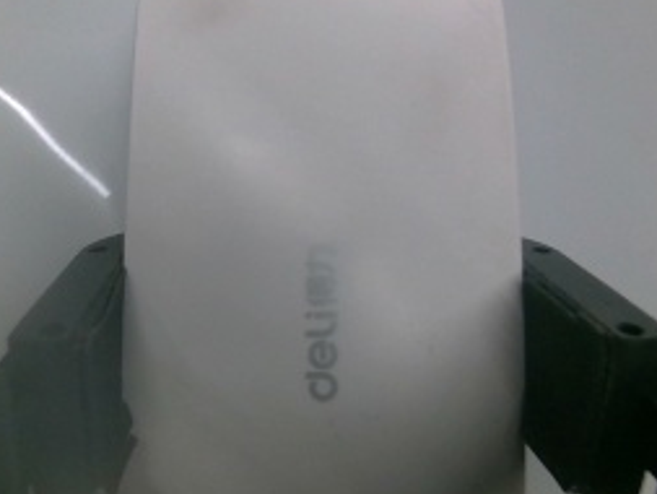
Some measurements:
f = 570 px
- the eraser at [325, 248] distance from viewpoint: 0.083 meters
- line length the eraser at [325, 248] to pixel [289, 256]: 0.005 meters
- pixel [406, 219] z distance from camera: 0.085 meters
